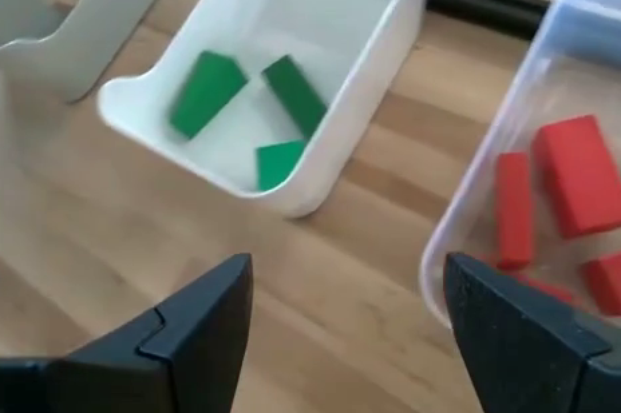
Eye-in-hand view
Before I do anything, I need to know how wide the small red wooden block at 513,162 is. About 1.8 cm
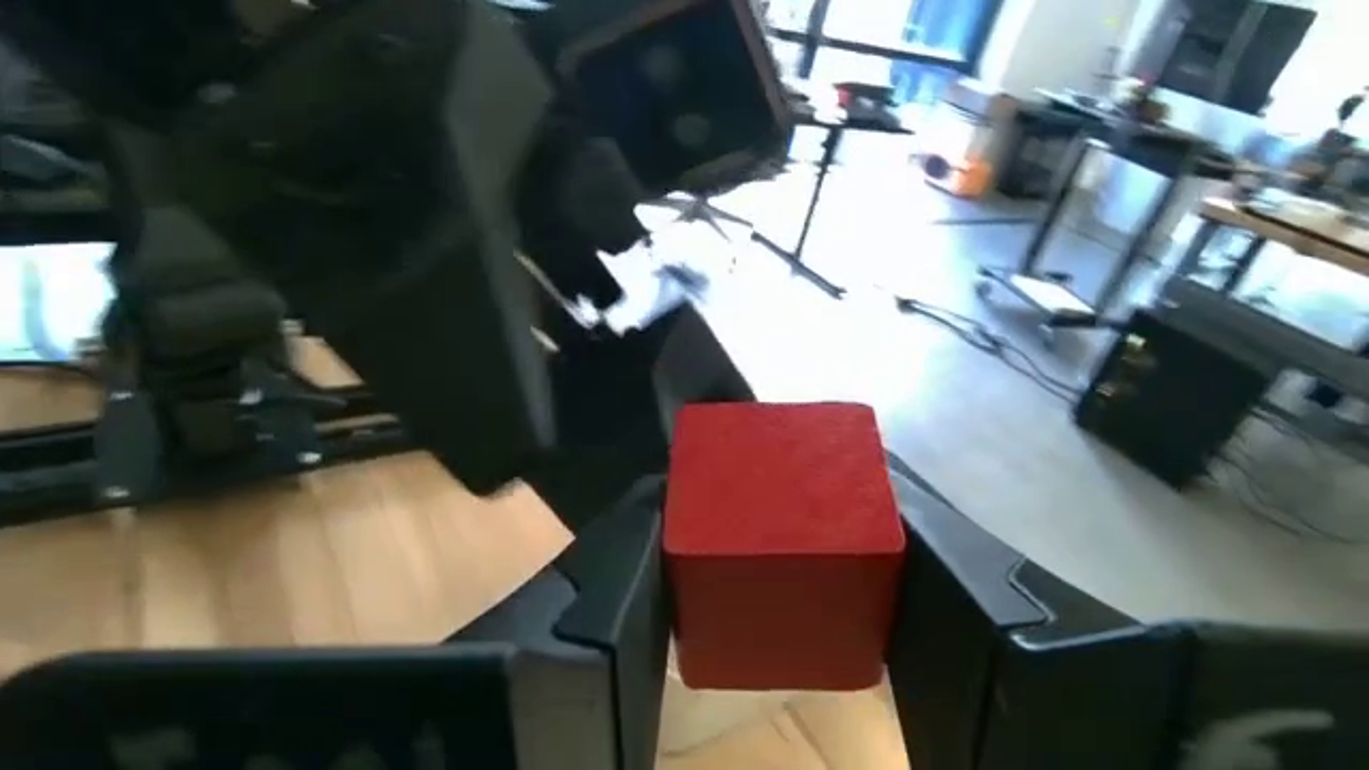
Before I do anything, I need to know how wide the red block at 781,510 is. About 2.9 cm
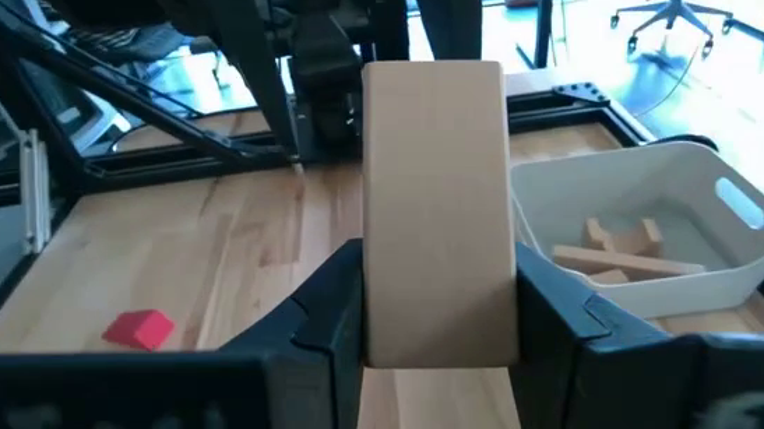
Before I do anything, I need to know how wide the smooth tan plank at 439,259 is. About 2.8 cm
